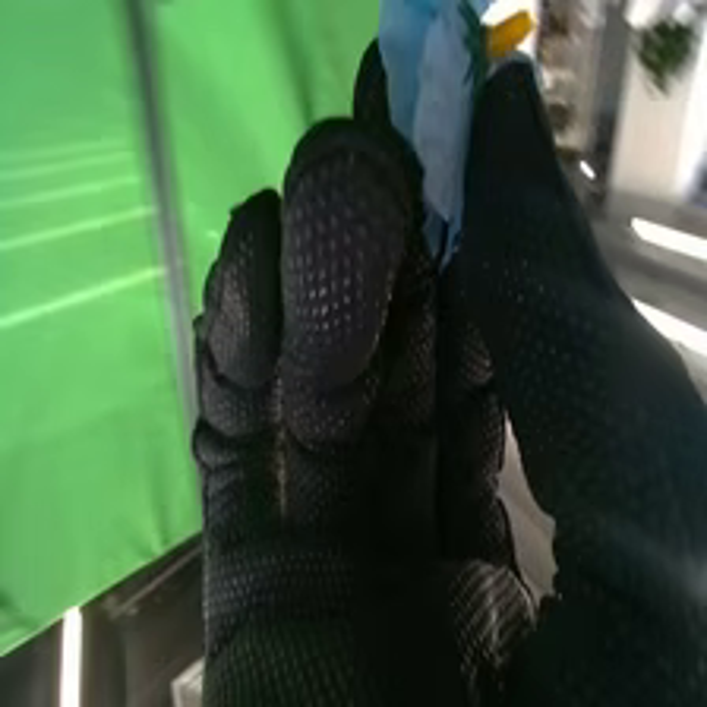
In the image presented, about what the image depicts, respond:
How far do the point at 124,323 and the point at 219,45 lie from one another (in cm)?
51.2

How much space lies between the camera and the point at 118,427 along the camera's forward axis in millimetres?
1049

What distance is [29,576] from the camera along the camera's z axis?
3.376ft

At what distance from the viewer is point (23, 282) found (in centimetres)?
87.9

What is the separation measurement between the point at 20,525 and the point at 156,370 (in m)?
0.417

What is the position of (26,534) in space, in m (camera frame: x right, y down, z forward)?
(-0.931, 0.292, 0.998)

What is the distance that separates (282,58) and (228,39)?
15.8 cm

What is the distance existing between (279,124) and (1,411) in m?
0.853

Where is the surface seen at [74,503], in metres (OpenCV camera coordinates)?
(-0.832, 0.252, 1.039)

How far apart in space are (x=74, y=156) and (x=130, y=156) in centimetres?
12.1

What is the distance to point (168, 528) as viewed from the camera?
1191 millimetres

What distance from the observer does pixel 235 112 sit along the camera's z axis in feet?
3.385

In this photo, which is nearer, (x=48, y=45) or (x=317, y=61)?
(x=48, y=45)

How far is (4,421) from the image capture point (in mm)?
921

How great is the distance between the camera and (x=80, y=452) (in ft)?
3.337

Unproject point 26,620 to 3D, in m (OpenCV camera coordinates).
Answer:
(-0.985, 0.452, 1.058)

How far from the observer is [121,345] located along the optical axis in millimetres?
1010

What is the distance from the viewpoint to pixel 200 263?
1062mm

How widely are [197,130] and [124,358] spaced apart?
1.386 ft
